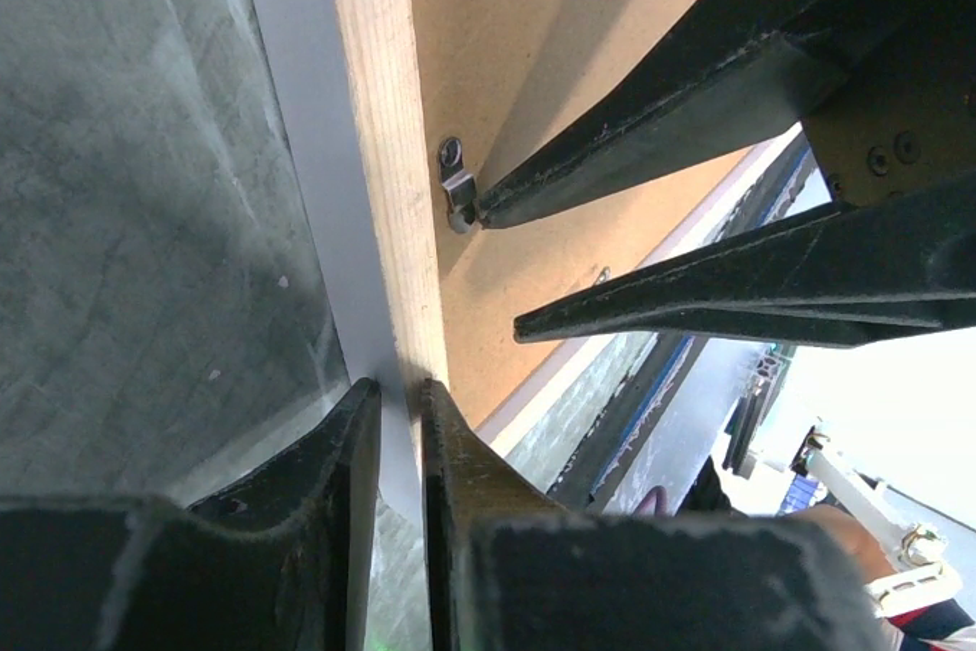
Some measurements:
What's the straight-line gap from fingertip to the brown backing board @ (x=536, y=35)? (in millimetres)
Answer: Approximately 92 millimetres
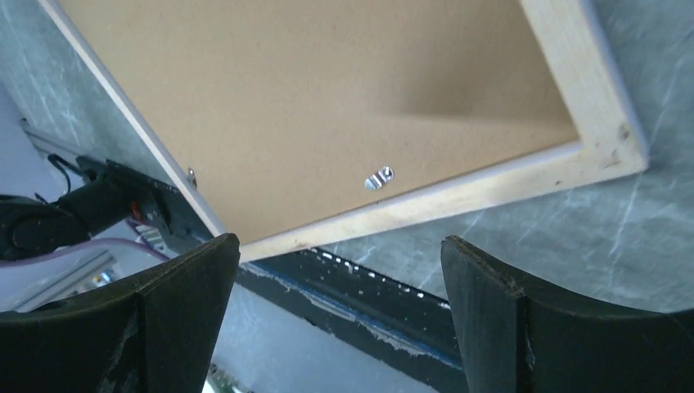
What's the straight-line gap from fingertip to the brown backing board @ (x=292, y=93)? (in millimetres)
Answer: Approximately 111 millimetres
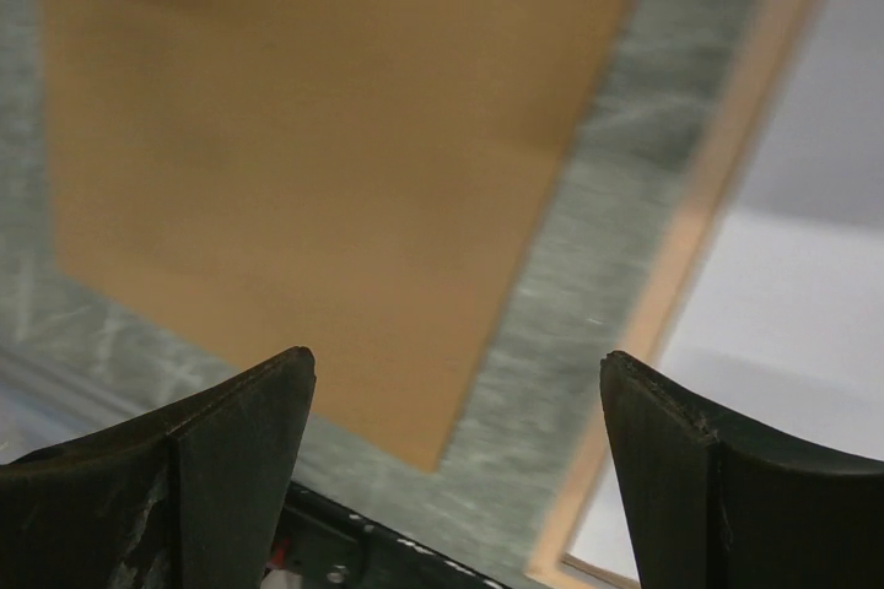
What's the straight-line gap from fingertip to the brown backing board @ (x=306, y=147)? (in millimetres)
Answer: Approximately 172 millimetres
